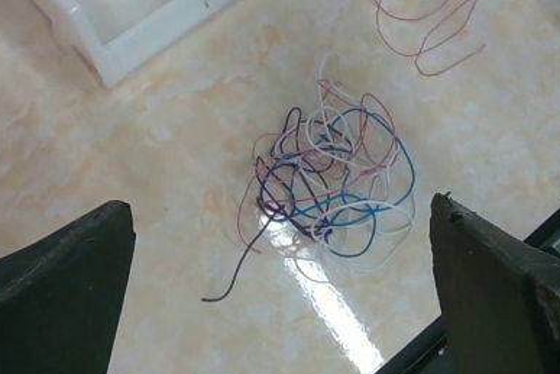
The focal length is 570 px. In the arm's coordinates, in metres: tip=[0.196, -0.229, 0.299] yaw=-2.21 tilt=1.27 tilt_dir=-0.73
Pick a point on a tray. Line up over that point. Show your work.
Tray: at (152, 31)
Spot straight below the gripper: (173, 312)
Offset right in the picture ~ -0.035 m
Offset up in the picture ~ 0.198 m
Picture right, in the arm's axes = (cos(yaw), sin(yaw)) = (cos(-2.21), sin(-2.21)) = (-0.597, -0.803)
Picture up, in the arm's axes = (-sin(yaw), cos(yaw)) = (0.803, -0.597)
Move = offset right * picture right + offset up * picture up = -0.035 * (-0.597, -0.803) + 0.198 * (0.803, -0.597) = (0.180, -0.090) m
Goal = tip + move = (0.196, -0.229) + (0.180, -0.090) = (0.376, -0.319) m
Distance to move = sqrt(0.180**2 + (-0.090)**2) = 0.201 m
Lined up before moving (within 0.02 m)? 0.201 >= 0.02, so no
